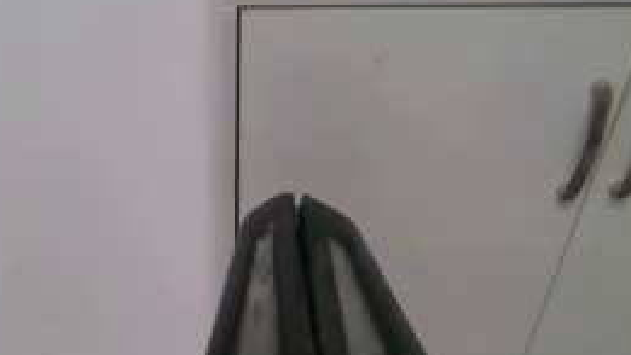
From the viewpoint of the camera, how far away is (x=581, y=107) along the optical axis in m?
0.533

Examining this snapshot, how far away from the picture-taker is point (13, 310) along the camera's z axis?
0.960 metres

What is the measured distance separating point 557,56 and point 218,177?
220mm

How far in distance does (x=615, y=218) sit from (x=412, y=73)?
0.686 feet

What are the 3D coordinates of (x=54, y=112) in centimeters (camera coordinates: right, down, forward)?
(-26.8, -6.7, 80.1)

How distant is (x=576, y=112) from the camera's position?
53.5cm

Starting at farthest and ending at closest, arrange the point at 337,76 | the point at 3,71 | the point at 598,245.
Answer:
the point at 3,71
the point at 598,245
the point at 337,76

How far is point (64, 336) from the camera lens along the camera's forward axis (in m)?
1.000

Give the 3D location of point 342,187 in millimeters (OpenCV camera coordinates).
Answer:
(16, 7, 539)

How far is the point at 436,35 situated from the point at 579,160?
0.146 meters

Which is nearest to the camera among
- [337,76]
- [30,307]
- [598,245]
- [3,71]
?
[337,76]

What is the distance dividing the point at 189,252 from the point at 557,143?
509 mm

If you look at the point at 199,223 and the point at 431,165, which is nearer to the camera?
the point at 431,165

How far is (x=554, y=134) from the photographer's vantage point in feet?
1.779

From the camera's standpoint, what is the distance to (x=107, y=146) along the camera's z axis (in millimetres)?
833

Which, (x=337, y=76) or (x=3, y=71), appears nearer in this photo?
(x=337, y=76)

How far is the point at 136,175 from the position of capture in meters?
0.859

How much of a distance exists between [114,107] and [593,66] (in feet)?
1.556

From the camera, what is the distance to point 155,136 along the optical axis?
83.3 cm

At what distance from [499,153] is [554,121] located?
3.9cm

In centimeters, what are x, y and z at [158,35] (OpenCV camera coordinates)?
(-15.2, -13.6, 76.6)

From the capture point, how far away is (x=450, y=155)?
53.9cm

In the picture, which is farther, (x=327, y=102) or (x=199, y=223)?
(x=199, y=223)
